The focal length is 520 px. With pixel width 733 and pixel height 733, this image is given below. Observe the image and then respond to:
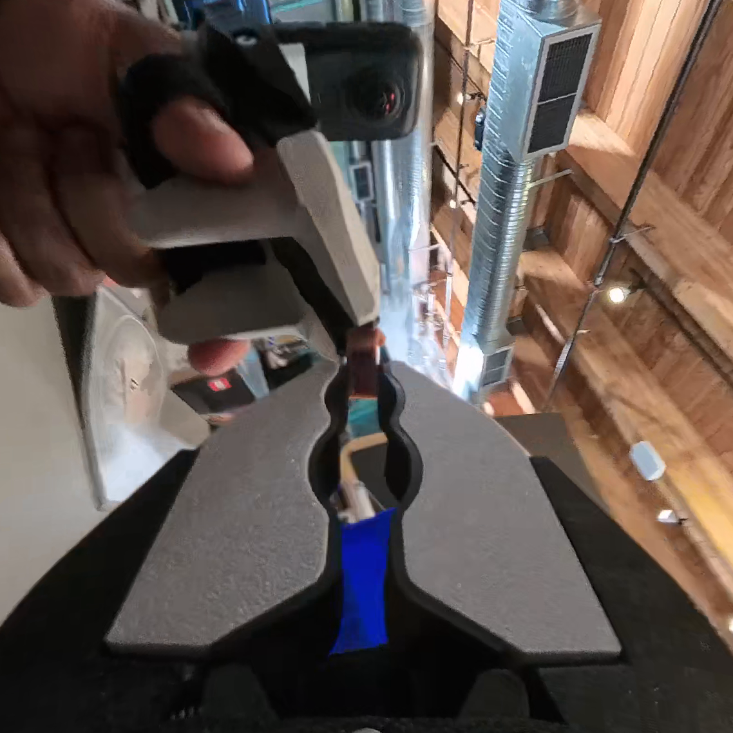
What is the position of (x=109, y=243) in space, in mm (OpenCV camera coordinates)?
(-82, -38, 169)

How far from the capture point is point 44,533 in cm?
24.5

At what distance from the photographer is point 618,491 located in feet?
15.490

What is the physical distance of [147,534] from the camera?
76 mm

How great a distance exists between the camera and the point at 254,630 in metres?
0.063

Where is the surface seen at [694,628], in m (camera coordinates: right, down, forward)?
(0.043, 0.035, 0.065)

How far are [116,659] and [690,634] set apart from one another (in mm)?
72

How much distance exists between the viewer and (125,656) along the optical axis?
6.0 centimetres

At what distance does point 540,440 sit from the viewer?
2.874 feet

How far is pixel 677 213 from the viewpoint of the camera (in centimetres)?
313.1

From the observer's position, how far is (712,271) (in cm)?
286.2

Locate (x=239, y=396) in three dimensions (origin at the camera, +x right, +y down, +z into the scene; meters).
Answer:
(-0.154, 0.043, 0.628)

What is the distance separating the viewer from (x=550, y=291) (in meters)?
4.489
